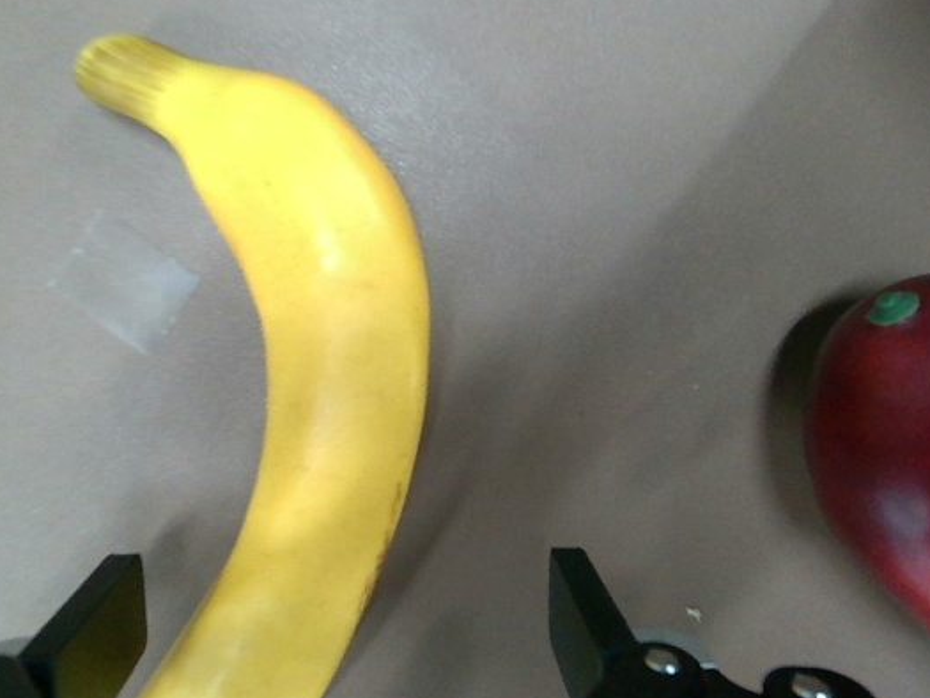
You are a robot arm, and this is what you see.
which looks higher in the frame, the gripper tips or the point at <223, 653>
The gripper tips are higher in the frame.
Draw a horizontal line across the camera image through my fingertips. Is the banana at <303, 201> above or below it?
In the camera image, the banana at <303, 201> is above the fingertips.
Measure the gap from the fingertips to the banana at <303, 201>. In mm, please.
Close to 88 millimetres.
